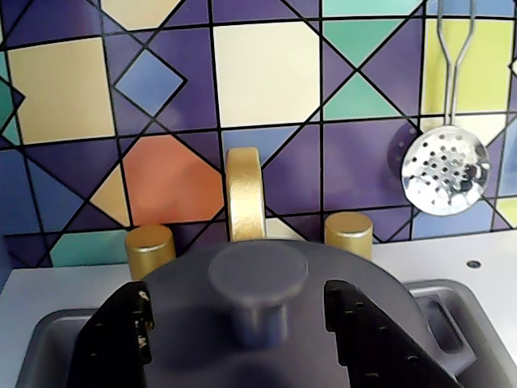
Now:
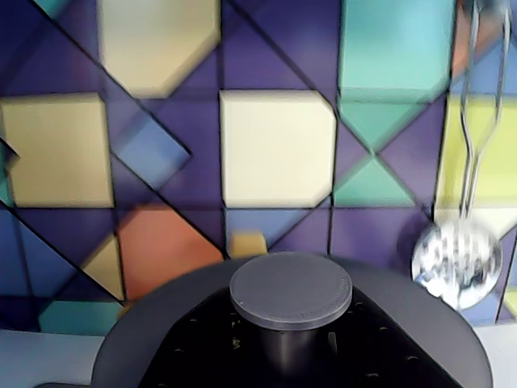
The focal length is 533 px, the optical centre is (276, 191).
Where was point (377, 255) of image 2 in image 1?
[368, 167]
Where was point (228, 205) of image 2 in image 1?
[223, 125]
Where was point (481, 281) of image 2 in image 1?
[470, 188]
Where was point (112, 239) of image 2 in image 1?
[116, 168]
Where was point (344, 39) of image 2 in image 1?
out of view
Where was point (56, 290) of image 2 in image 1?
[65, 223]
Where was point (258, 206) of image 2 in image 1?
[252, 126]
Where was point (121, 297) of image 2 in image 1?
[128, 224]
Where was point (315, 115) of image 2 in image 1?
[299, 36]
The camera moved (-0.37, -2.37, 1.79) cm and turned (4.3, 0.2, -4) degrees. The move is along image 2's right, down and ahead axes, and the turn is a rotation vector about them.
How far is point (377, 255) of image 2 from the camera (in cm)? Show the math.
Match in image 1: (368, 167)
Lens distortion: small
Corrected for the turn = (368, 167) rotated by (-4.3, -0.2, 4) degrees = (366, 213)
Shift in y = 213 - 255 = -42 px
Pixels from centre = 213 - 191 = 22 px
Depth = (focal length * move down - pixels from centre * move ahead) / shift = (533 * (-2.37) - 22 * 1.79) / (-42) = (-1263.21 - 39.38) / (-42) = -1302.59 / (-42) = 31.0 cm
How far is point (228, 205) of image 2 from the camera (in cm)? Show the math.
Match in image 1: (223, 125)
Lens distortion: small
Corrected for the turn = (223, 125) rotated by (-4.3, -0.2, 4) degrees = (225, 162)
Shift in y = 162 - 205 = -43 px
Pixels from centre = 162 - 191 = -29 px
Depth = (focal length * move down - pixels from centre * move ahead) / shift = (533 * (-2.37) - (-29) * 1.79) / (-43) = (-1263.21 - (-51.91)) / (-43) = -1211.3 / (-43) = 28.2 cm
